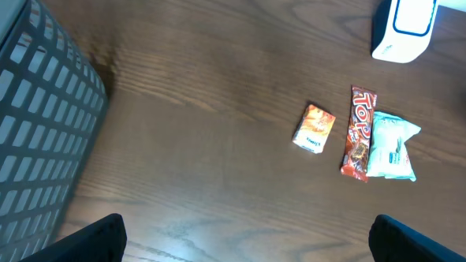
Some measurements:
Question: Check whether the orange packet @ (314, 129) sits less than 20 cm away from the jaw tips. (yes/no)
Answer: No.

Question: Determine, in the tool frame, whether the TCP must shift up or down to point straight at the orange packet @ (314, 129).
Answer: Down.

